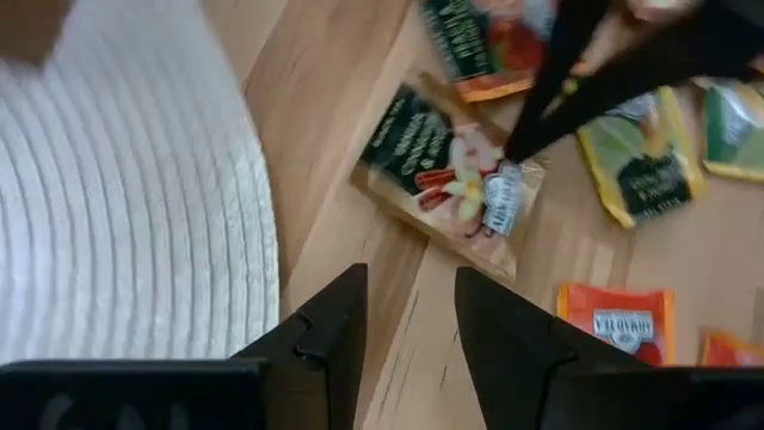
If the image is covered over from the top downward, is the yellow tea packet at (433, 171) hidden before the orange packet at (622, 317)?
Yes

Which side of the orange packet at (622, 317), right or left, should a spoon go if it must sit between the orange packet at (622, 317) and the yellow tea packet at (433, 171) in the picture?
Left

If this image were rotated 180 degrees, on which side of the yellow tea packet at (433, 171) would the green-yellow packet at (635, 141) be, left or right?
Left

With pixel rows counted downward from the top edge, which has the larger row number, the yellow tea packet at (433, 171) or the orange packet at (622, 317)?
The orange packet

